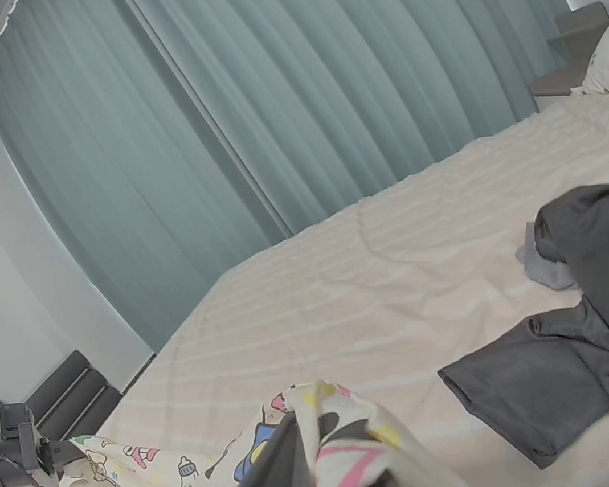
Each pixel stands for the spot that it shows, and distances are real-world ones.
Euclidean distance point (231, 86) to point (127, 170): 0.81 meters
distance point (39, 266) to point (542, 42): 3.28 meters
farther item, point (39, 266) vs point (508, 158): Point (39, 266)
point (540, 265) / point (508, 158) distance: 0.47 meters
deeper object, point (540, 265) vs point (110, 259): Point (110, 259)
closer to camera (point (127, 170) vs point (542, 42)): Point (542, 42)
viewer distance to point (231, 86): 1.25 meters
